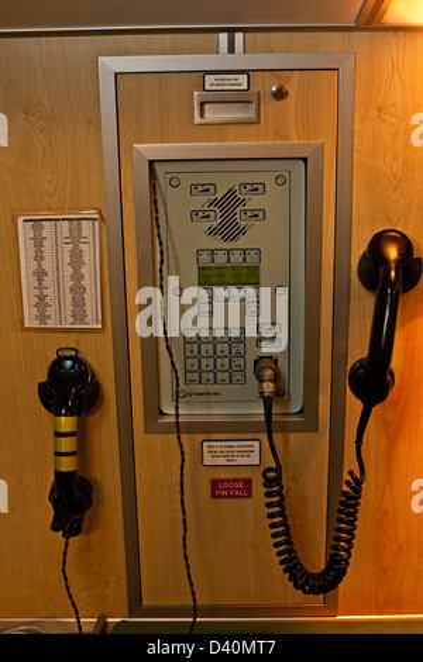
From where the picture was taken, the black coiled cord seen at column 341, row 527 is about 0.62 metres away.
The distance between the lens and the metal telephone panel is 0.62 metres.
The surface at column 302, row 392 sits 0.64 metres from the camera.
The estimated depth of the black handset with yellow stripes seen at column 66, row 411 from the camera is 0.61 metres.
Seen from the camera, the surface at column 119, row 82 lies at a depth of 0.58 metres.
